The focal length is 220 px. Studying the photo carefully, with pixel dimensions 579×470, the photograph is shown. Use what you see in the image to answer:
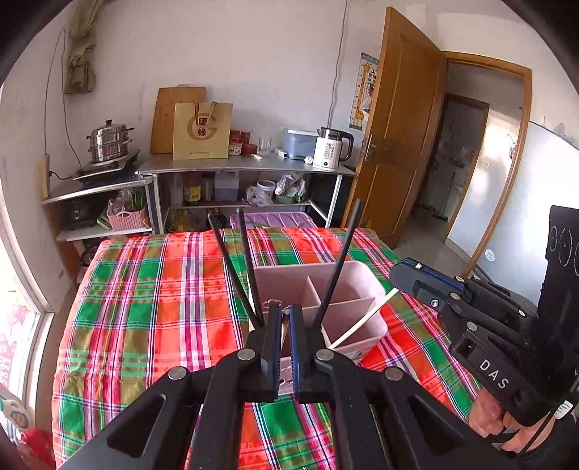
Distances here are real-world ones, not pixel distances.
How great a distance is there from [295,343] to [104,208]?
135.3 centimetres

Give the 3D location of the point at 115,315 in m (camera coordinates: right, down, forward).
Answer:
(-0.290, 0.106, 0.283)

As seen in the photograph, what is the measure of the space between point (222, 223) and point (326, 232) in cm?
103.3

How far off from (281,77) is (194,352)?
1559 mm

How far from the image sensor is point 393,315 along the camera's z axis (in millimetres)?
388

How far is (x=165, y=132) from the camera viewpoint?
3.490 feet

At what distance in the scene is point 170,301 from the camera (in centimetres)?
33.9

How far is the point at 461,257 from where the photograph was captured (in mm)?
2189

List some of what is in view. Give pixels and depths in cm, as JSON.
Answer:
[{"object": "plaid-covered desk", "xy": [145, 289], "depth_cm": 34.5}]

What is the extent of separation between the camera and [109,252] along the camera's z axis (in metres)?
0.393

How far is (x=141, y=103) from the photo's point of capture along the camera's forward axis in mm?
925

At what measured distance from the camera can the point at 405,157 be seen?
1346mm

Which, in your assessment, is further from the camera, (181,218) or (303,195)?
(303,195)

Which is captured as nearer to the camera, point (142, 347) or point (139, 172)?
point (142, 347)

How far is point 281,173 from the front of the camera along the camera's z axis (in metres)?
1.457

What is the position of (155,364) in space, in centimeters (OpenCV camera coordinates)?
(-18.1, 15.4, 24.0)

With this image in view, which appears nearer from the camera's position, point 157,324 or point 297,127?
point 157,324

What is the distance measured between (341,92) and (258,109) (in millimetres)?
647
